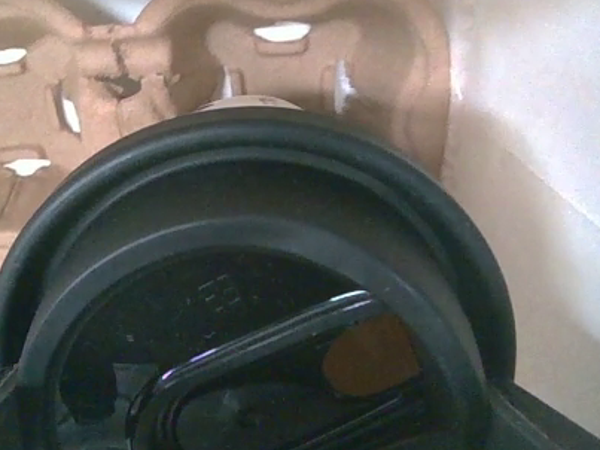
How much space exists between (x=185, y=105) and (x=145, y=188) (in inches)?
4.25

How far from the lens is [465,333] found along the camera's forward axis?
8.3 cm

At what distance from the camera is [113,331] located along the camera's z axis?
0.081m

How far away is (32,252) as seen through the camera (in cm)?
8.7

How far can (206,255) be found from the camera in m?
0.079

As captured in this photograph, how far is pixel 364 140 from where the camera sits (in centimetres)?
8.7

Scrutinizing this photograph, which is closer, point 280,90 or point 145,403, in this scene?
point 145,403

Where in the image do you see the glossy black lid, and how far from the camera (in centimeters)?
(206, 210), 7.6 centimeters

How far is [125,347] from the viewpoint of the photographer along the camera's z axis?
8.2cm

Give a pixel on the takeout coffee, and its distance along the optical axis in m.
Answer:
(250, 330), 0.084 m

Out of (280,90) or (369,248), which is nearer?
(369,248)

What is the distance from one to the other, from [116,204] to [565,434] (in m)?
0.065

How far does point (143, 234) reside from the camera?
74mm

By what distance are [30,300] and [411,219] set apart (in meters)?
0.061

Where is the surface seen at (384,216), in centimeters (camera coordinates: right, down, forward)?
(1.2, -0.1, 8.7)

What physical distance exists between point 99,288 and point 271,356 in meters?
0.026

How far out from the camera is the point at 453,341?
80mm

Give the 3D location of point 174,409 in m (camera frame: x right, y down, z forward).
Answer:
(-0.018, 0.027, 0.085)
